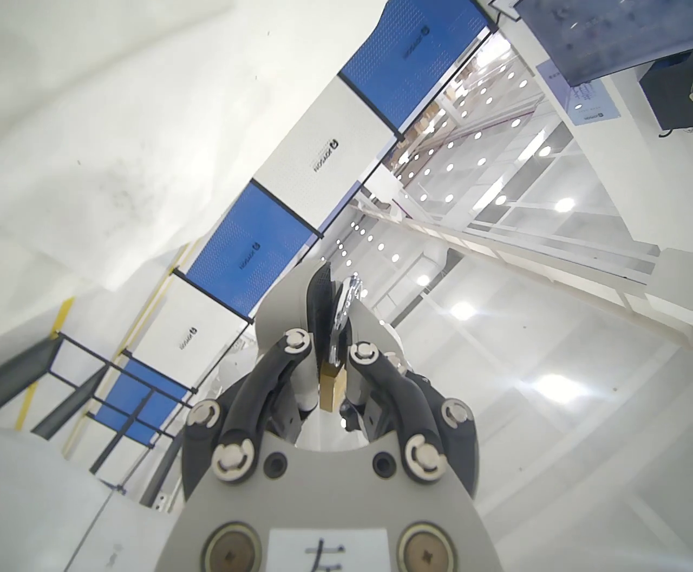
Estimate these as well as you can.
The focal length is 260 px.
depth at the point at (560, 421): 578.4 centimetres
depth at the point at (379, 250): 1183.6 centimetres
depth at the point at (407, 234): 1124.0 centimetres
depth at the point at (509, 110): 970.2 centimetres
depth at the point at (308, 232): 317.9 centimetres
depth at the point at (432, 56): 250.3 centimetres
